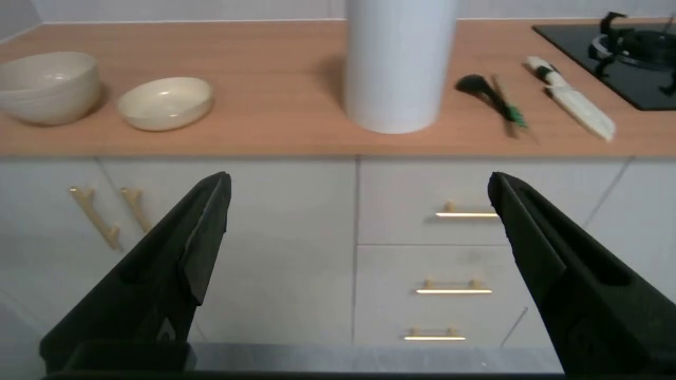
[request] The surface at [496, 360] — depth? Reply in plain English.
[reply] I'd say 96.9 cm.
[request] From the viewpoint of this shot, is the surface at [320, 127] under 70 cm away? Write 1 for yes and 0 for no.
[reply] 1
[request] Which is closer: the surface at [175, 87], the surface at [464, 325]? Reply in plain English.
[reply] Closer: the surface at [175, 87]
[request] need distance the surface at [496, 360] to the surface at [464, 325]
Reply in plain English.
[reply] It comes to 22.4 cm.
